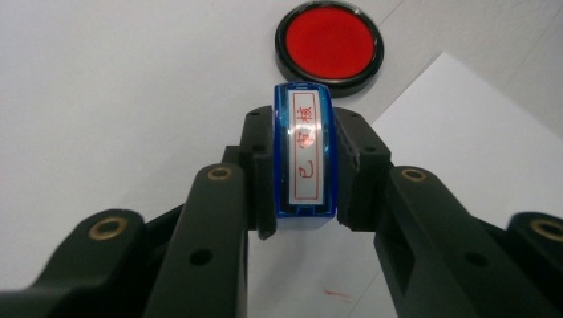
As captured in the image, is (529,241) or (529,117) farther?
(529,117)

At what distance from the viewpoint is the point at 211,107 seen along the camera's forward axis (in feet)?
0.570

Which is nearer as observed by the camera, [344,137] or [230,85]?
[344,137]

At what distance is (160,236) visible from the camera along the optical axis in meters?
0.072

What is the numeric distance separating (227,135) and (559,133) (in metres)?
0.206

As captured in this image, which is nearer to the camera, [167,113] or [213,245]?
[213,245]

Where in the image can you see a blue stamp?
(306,159)

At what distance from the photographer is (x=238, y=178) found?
0.078 metres

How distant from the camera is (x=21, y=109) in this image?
16.7 cm

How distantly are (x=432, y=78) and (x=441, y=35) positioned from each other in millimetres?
39

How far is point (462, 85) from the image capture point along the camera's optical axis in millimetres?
188

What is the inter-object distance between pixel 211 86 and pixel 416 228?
0.489 feet

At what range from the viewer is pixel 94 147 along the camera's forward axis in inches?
6.38

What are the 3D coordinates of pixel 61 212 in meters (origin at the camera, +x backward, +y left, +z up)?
(-0.149, 0.115, -0.028)

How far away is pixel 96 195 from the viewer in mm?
153

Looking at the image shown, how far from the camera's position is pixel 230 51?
188 millimetres

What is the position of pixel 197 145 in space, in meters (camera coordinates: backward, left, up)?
(-0.165, 0.048, 0.008)

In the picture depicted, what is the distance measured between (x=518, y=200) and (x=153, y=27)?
0.250 m
